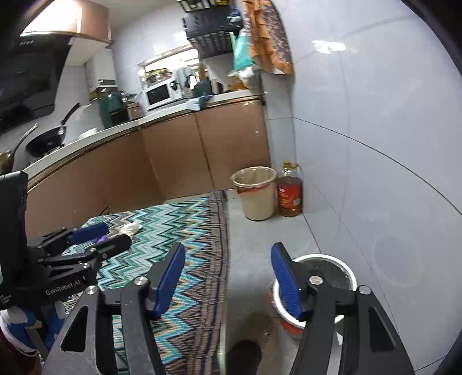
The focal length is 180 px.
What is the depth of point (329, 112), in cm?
48.0
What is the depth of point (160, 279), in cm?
7.8
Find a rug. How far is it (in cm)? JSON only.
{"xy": [192, 269], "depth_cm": 30.7}
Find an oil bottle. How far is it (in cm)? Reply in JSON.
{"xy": [290, 192], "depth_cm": 101.1}
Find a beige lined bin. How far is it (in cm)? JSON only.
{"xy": [255, 192], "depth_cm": 99.7}
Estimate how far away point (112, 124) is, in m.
1.07
